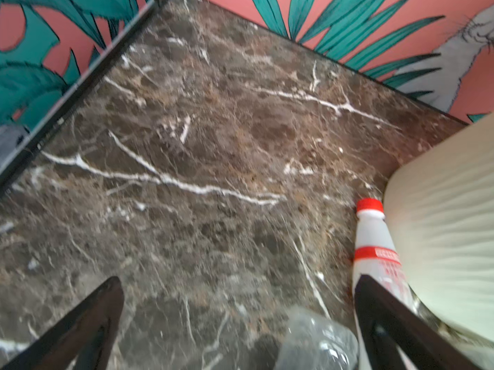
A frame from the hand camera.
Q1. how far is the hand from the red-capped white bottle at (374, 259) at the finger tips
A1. approximately 22.6 centimeters

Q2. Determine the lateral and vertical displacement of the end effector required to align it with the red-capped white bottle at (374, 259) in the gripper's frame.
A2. right by 15.0 centimeters / down by 12.2 centimeters

